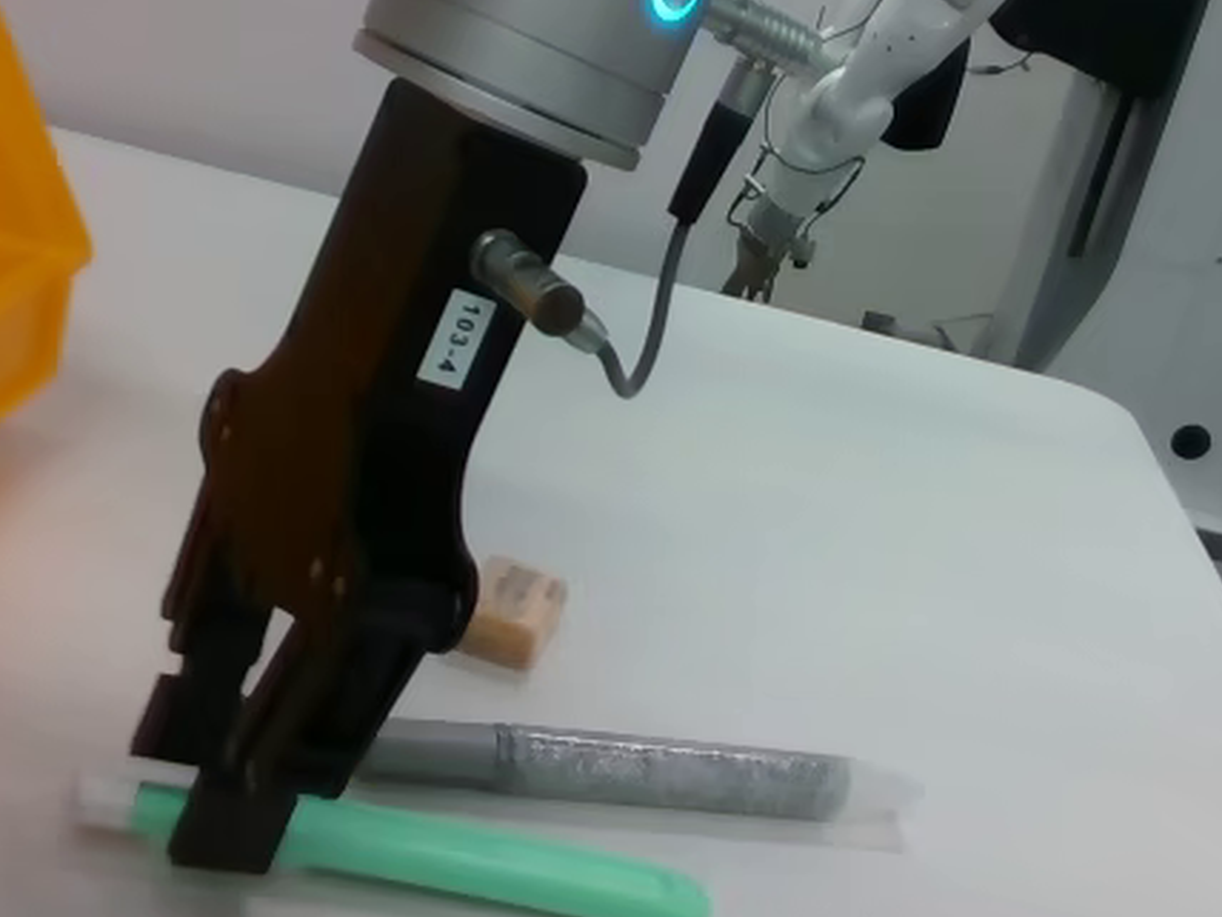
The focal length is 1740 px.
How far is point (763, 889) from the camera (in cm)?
37.4
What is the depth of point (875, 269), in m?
2.82
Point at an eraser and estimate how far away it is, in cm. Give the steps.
Pixel: (521, 601)
Endpoints: (499, 664), (529, 566)
Apparent size = sqrt((529 - 499)^2 + (664 - 566)^2) = 102 px
Real size: about 2.8 cm
Depth = focal length * real size / apparent size = 1740 * 2.8 / 102 = 47.8 cm
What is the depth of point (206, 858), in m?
0.33
